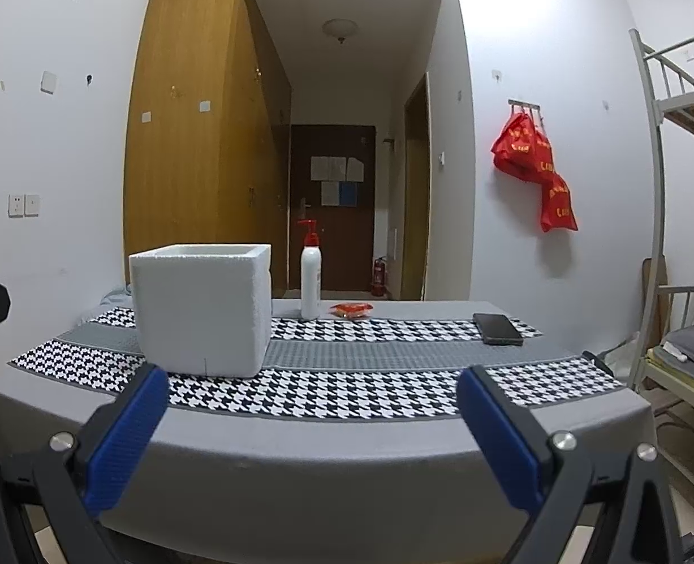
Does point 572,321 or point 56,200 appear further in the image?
point 572,321

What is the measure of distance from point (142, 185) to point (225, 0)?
46.85 inches

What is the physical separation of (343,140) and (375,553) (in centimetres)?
421.4

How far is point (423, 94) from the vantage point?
2367 mm

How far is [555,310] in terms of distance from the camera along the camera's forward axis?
1677mm

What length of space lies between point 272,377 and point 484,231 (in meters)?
1.431

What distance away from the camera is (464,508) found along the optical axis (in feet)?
0.944

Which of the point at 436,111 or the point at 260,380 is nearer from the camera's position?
the point at 260,380

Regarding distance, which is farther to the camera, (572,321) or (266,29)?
(266,29)

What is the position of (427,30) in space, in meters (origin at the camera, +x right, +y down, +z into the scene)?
(0.649, -1.832, 2.023)

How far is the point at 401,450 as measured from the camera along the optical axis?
0.299 m

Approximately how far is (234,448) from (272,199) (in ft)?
9.986

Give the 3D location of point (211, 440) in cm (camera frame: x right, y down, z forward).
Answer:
(-12.7, 15.6, 29.3)

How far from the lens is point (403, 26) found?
7.432 feet

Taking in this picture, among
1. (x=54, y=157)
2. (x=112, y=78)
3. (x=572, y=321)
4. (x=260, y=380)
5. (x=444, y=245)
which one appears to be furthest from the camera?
(x=444, y=245)

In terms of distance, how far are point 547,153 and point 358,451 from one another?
1679 millimetres

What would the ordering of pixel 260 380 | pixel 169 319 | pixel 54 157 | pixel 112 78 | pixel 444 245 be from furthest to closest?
1. pixel 444 245
2. pixel 112 78
3. pixel 54 157
4. pixel 260 380
5. pixel 169 319

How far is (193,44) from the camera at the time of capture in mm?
1443

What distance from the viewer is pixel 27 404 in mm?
260

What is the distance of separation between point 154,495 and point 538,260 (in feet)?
6.033

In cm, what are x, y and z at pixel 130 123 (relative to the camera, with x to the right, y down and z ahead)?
(-119.5, -88.7, 151.3)

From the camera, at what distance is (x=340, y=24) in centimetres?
227.1

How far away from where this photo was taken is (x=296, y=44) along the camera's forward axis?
8.830 feet
